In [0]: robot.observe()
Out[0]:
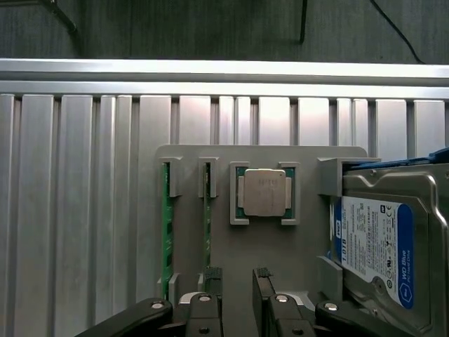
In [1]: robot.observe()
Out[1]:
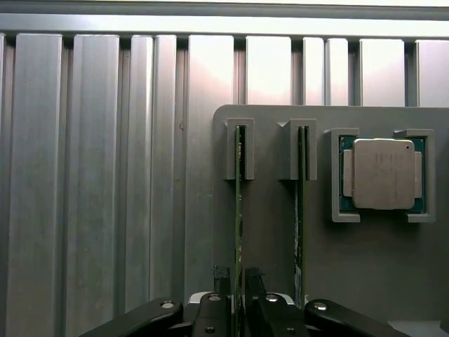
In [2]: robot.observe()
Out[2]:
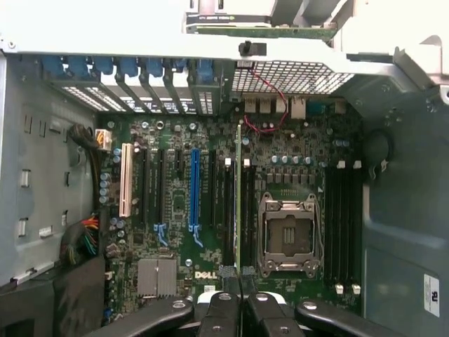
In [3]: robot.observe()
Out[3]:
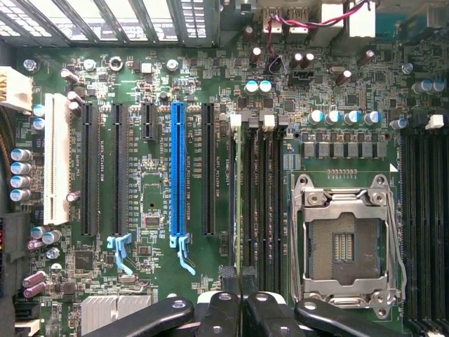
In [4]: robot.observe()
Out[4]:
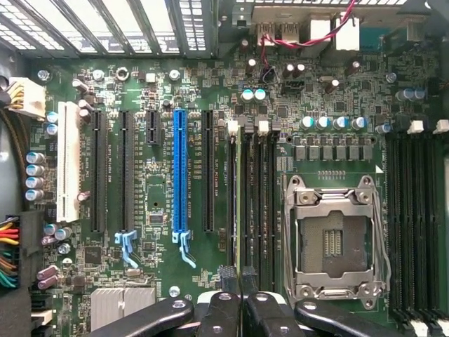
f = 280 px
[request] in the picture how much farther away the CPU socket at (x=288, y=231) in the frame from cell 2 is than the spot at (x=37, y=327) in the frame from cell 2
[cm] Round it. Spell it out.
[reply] Thirteen centimetres.
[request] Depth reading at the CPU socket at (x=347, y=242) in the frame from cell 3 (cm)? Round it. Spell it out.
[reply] Twenty centimetres.
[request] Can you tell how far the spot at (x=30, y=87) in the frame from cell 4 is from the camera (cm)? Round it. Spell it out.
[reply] Twenty centimetres.
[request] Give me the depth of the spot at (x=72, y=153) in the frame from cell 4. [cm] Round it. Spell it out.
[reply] Twenty centimetres.
